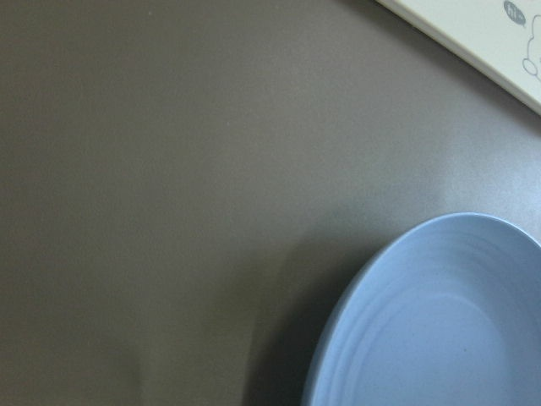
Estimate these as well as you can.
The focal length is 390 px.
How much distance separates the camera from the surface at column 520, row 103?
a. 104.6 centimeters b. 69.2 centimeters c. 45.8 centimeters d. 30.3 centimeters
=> d
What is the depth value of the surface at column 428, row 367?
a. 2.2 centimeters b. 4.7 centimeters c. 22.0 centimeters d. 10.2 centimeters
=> c
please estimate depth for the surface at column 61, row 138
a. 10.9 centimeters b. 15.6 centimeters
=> b
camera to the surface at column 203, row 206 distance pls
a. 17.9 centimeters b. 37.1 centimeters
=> a
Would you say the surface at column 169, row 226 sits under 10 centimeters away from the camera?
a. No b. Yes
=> a
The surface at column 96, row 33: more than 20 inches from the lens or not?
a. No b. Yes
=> a
